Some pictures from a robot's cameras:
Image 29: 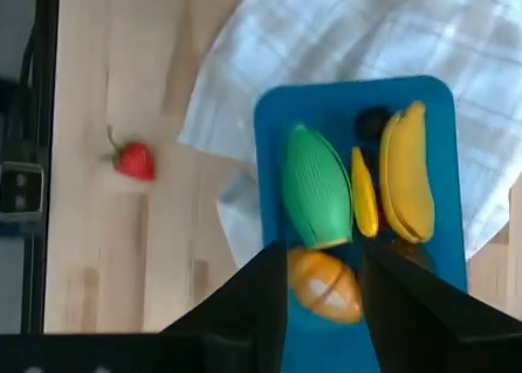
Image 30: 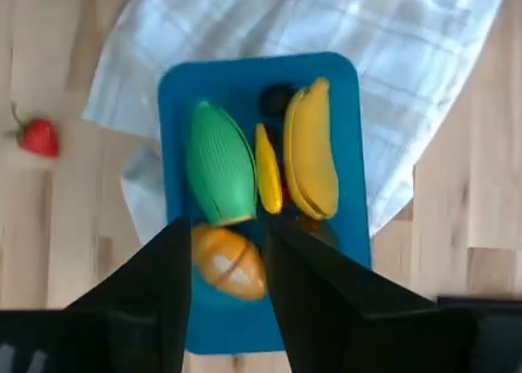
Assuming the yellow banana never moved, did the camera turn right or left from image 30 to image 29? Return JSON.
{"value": "left"}
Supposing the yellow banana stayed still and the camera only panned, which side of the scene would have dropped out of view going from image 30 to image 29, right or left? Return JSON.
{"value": "right"}
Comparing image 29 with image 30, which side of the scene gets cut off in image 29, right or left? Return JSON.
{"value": "right"}
